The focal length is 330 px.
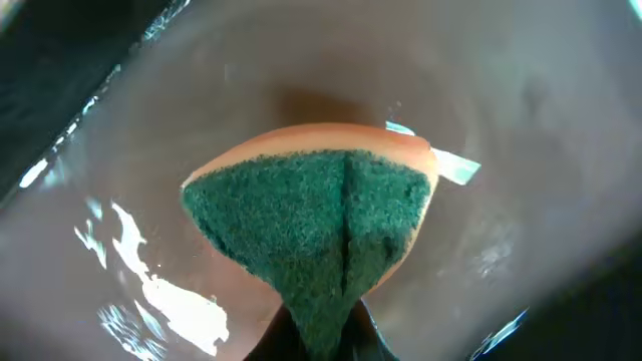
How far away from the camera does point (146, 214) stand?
4.68 inches

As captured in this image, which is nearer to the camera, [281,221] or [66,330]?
[281,221]

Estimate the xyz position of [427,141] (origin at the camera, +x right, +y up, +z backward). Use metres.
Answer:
(0.037, 0.014, -0.114)

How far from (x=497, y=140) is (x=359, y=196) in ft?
0.252

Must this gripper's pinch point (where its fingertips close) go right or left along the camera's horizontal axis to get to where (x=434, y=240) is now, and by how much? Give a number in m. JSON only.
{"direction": "right", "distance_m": 0.044}

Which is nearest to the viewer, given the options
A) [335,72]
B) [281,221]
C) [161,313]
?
[281,221]

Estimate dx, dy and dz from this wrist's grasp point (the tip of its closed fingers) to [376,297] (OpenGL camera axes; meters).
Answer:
(0.023, -0.012, -0.034)

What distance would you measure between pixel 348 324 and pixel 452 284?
7.8 cm

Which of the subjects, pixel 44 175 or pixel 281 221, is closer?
pixel 281 221

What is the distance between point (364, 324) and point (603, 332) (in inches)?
3.99

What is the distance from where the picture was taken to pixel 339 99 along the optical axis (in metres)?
0.110

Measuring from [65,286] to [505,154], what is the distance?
17.3cm

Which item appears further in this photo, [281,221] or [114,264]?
[114,264]

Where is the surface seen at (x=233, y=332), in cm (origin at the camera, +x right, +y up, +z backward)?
(-3.6, -6.2, -13.3)

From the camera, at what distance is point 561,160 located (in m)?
0.116

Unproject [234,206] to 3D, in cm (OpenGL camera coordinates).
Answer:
(-1.8, -0.5, -6.5)

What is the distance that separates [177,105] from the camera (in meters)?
0.109

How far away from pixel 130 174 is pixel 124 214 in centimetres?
1.5

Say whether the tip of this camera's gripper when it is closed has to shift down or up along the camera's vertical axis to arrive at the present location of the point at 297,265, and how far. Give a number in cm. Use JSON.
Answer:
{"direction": "up", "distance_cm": 1.7}

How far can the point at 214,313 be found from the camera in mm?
130

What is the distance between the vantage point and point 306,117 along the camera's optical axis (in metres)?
0.111

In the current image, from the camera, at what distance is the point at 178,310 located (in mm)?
129

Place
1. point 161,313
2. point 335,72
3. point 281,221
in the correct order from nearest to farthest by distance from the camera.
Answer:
1. point 281,221
2. point 335,72
3. point 161,313

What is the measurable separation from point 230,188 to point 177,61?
2.52 inches

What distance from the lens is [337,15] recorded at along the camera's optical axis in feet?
0.339

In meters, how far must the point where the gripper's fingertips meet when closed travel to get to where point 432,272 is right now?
0.055

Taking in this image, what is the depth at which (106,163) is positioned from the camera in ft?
0.372
